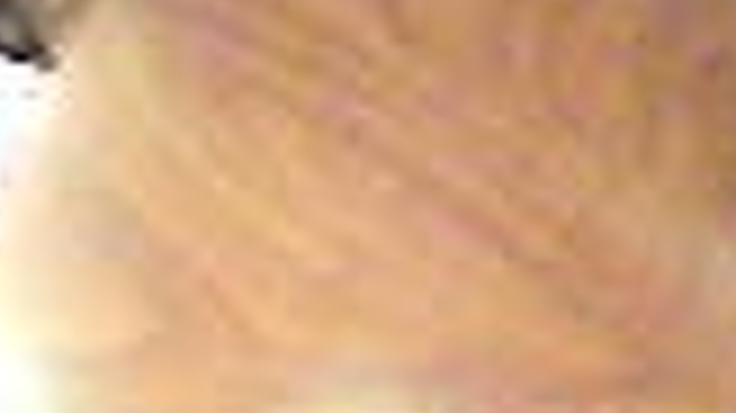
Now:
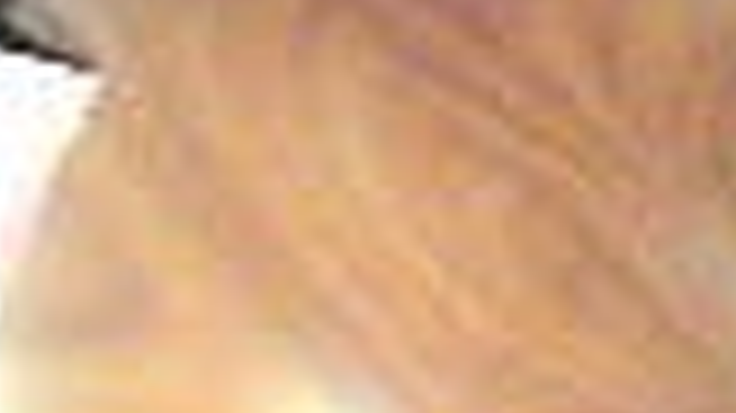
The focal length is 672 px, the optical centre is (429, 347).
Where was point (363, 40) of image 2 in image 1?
[139, 0]
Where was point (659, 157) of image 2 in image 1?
[483, 97]
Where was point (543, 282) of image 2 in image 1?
[368, 213]
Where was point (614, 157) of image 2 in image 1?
[425, 95]
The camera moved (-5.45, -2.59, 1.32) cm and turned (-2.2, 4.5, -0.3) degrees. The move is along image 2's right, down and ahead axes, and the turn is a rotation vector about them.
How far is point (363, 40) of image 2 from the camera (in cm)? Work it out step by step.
Match in image 1: (139, 0)
Lens distortion: too large to triangulate
Estimated depth ≈ 9.4 cm
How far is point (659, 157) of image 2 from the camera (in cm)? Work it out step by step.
Match in image 1: (483, 97)
Lens distortion: too large to triangulate
Estimated depth ≈ 15.5 cm
